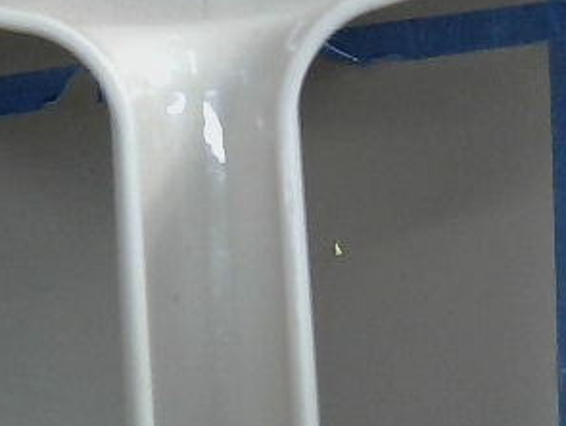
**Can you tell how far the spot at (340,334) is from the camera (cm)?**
roughly 24.1 cm

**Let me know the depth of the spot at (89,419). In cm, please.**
roughly 23.3 cm

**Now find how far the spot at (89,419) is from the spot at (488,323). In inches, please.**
roughly 4.3 in

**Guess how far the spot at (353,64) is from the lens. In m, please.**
roughly 0.228 m

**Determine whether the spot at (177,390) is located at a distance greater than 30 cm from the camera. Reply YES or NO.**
NO

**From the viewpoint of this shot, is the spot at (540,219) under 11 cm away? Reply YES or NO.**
NO

